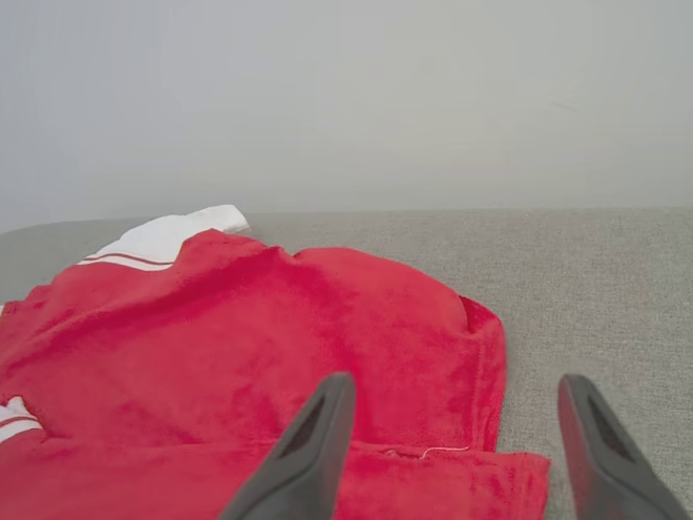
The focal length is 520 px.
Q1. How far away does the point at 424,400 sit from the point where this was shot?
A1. 26.2 cm

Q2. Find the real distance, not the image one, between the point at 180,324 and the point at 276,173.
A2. 37.0 cm

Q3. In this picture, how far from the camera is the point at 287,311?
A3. 35.3 cm

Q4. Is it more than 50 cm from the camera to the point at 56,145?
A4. yes

